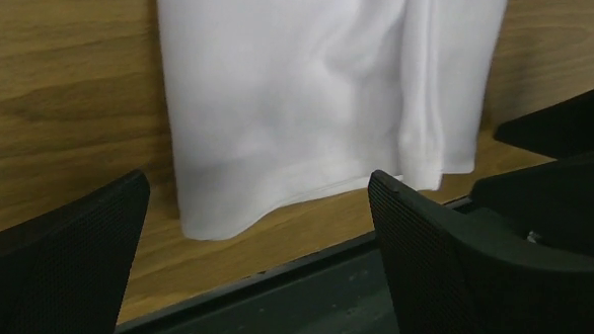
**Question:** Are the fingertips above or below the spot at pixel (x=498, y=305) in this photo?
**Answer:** Above

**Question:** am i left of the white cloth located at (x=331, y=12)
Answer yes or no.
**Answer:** Yes

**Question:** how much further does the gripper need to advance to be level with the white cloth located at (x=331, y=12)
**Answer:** 3.0in

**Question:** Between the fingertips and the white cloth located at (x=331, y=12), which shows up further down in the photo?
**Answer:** The fingertips

